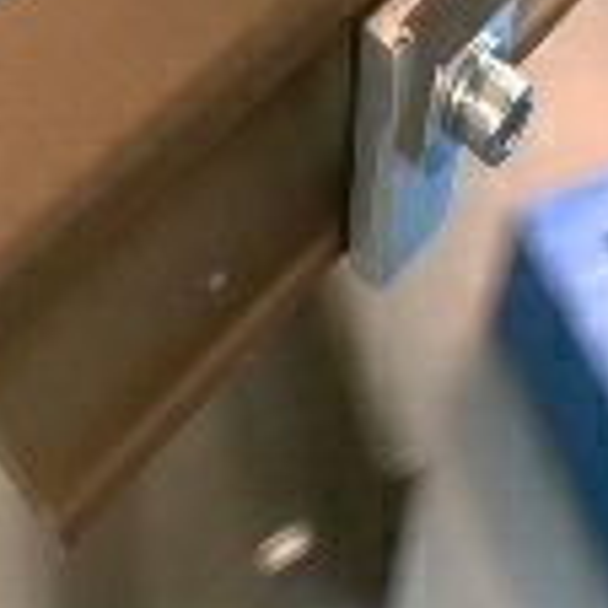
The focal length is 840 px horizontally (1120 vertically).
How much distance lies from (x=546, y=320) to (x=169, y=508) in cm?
14.1

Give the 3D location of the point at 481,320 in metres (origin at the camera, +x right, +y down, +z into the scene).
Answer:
(0.072, 0.005, 0.343)

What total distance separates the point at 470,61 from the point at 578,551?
217mm

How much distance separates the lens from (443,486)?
0.305m

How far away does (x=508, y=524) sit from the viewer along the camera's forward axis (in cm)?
29.9

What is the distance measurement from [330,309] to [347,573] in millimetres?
84

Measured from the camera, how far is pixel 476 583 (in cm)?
28.7

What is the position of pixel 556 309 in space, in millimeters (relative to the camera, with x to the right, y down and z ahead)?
(87, 2, 292)

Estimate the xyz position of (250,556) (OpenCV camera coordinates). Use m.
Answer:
(-0.018, 0.064, 0.280)

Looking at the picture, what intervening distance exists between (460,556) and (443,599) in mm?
14

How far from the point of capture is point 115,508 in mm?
277

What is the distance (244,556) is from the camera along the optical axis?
280mm

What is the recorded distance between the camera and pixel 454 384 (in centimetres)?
32.7

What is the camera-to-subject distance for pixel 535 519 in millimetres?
301

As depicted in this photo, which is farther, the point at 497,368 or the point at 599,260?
the point at 497,368

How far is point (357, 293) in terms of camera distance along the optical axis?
344 millimetres

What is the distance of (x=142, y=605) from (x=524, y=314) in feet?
0.517

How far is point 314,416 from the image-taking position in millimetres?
307

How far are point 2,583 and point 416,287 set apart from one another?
181 mm
